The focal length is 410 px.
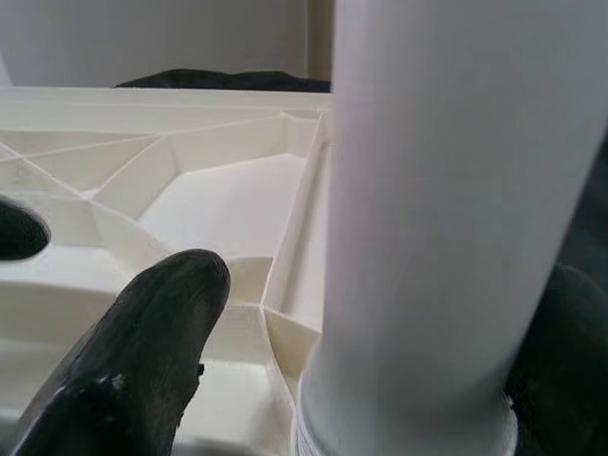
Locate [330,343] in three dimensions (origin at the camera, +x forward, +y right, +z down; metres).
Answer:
(0.072, 0.005, 0.020)

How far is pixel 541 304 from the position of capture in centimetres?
6.7

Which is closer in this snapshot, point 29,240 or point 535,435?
point 535,435

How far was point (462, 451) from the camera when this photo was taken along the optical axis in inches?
2.85

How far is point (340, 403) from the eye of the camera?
0.238 feet

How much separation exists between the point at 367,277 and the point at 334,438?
3.6 centimetres

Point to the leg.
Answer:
[440, 214]

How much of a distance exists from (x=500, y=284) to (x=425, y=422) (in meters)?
0.028

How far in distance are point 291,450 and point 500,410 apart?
0.043 metres

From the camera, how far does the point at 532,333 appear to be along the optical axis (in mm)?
68

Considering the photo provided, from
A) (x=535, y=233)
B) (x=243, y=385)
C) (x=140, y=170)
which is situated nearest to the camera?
(x=535, y=233)

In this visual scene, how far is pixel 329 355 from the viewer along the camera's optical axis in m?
0.072

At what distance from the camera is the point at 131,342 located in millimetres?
61

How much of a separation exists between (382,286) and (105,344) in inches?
1.62

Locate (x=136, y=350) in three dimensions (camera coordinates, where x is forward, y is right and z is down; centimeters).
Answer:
(6.1, -2.5, 1.8)

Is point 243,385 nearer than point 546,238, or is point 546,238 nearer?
point 546,238

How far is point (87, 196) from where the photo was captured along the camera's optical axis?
0.229 meters

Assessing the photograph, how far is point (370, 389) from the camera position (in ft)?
0.218
